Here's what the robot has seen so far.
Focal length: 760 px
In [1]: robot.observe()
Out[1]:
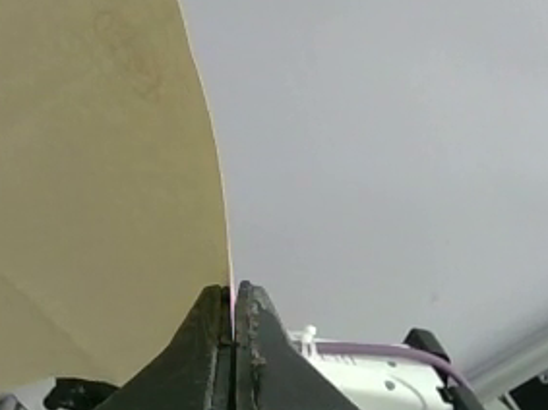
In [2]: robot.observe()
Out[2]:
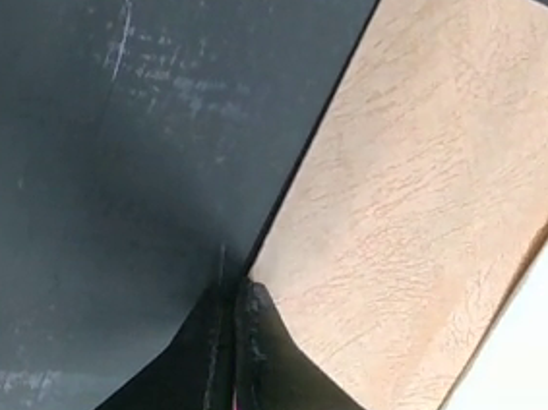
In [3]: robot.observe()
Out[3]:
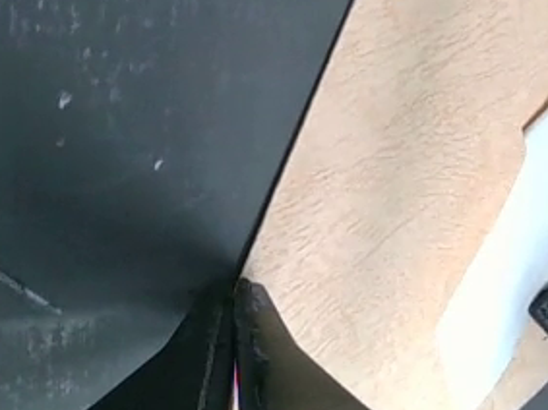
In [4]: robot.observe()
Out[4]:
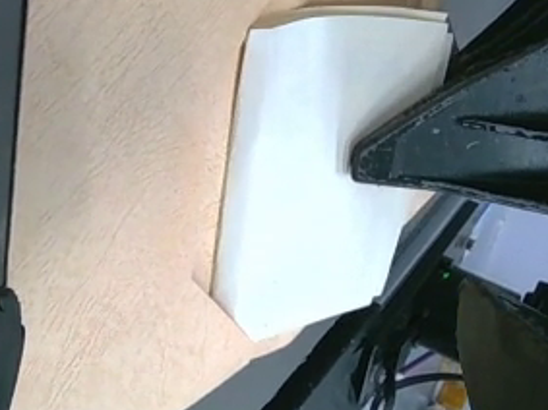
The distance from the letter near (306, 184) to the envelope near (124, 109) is 3 in.
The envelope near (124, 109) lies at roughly 6 in from the camera.
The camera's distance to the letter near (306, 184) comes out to 9 in.
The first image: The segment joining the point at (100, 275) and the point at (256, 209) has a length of 24 in.
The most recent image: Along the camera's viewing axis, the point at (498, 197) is 9 in out.
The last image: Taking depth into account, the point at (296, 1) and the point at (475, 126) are 3 in apart.
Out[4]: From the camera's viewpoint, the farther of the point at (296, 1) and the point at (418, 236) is the point at (418, 236).
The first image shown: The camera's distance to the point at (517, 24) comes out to 30 in.
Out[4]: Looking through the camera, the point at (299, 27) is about 8 in away.
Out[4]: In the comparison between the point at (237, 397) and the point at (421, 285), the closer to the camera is the point at (237, 397).
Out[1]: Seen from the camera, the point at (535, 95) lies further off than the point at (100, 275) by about 24 in.
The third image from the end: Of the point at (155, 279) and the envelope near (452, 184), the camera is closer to the point at (155, 279).
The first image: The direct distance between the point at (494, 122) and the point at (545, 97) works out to 2 in.
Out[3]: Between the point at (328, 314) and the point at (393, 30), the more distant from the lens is the point at (328, 314).
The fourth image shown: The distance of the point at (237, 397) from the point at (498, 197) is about 5 in.
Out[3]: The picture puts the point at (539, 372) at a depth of 10 in.
